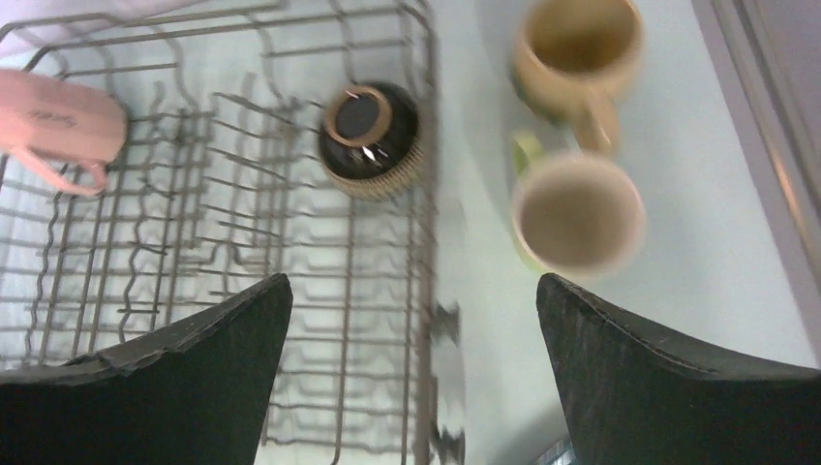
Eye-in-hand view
**Question:** Distance from the jaw tips to the light-green mug located at (578, 213) along the approach axis?
**Answer:** 0.119 m.

**Question:** does the dark brown bowl located at (370, 126) fall within 0.09 m of gripper tips
**Answer:** no

**Question:** Depth to the tan mug located at (576, 44), please.
**Answer:** The camera is 0.334 m from the tan mug located at (576, 44).

**Question:** Should the hand be moved left or right to match up with the light-green mug located at (578, 213)?
**Answer:** Right, judging by the image.

**Question:** Which way, and how far, should the hand shift sideways to be centered on the tan mug located at (576, 44)?
**Answer:** 0.132 m right or so.

